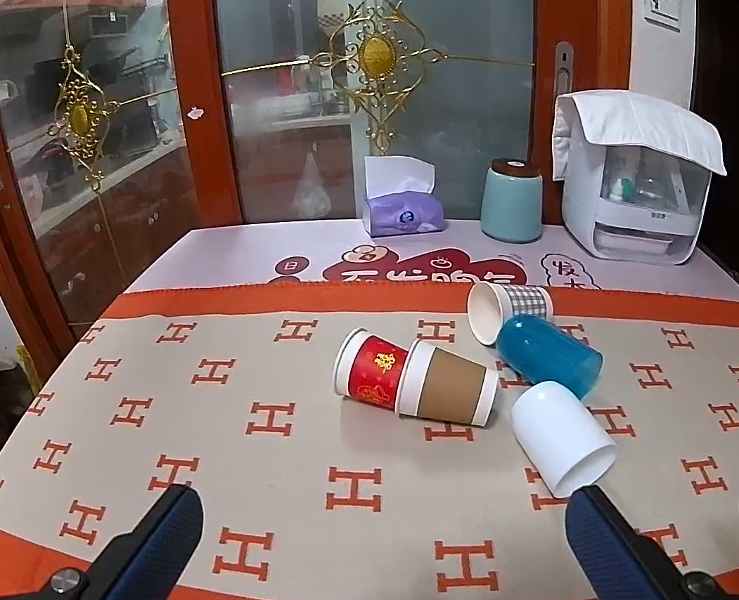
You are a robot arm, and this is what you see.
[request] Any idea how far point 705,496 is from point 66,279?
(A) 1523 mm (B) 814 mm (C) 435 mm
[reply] A
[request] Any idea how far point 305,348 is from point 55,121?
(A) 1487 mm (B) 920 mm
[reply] B
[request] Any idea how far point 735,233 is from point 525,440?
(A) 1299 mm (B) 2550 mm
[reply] B
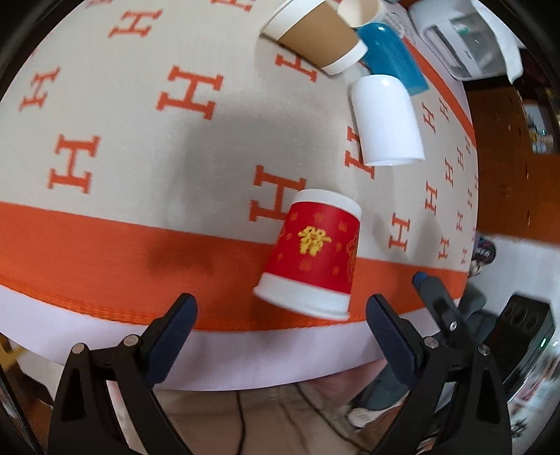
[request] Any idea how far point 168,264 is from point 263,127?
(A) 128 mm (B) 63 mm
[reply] A
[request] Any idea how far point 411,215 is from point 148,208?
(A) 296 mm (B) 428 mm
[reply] A
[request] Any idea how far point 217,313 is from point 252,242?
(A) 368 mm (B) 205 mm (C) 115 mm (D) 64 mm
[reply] D
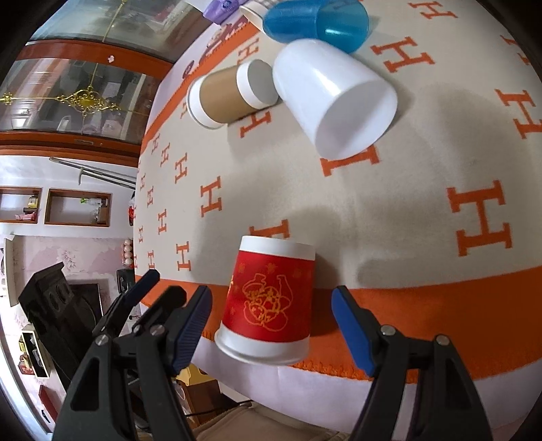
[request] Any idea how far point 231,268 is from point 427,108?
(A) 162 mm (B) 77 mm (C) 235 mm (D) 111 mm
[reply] C
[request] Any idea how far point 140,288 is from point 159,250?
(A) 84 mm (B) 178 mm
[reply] B
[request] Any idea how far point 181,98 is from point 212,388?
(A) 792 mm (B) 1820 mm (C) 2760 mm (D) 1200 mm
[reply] B
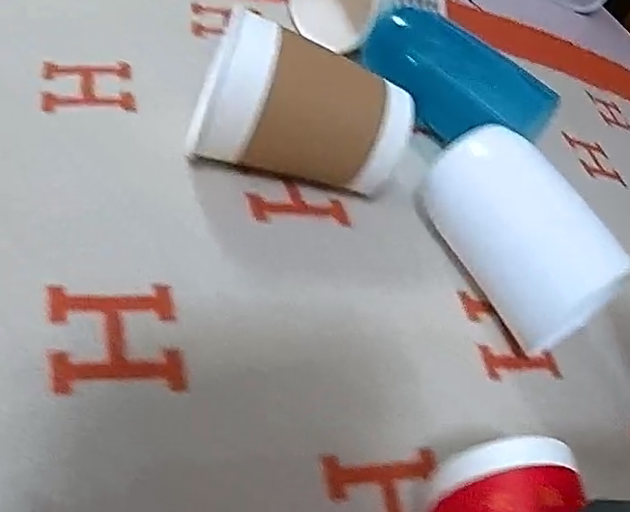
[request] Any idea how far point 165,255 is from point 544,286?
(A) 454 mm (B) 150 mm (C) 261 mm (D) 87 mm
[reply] B
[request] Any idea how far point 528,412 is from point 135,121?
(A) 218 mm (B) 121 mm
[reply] A
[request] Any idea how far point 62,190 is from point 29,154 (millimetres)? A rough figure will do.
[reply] 29 mm
